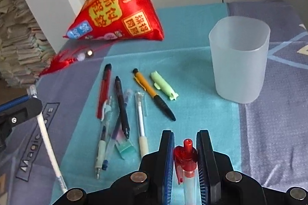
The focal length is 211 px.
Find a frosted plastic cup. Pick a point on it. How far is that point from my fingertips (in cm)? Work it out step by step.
Where the fingertips would meet: pixel (186, 139), depth: about 12.9 cm
Frosted plastic cup: pixel (239, 60), depth: about 22.1 cm
Forward = object depth - fingertip depth = 22.1 - 12.9 = 9.2 cm
Right of the fingertips: about 5.8 cm
Down from the fingertips: about -5.9 cm
Distance = sqrt(forward^2 + right^2 + down^2) = sqrt(9.2^2 + 5.8^2 + (-5.9)^2) = 12.4 cm
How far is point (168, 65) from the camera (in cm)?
35.6
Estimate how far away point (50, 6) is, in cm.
66.2
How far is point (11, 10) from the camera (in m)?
0.777
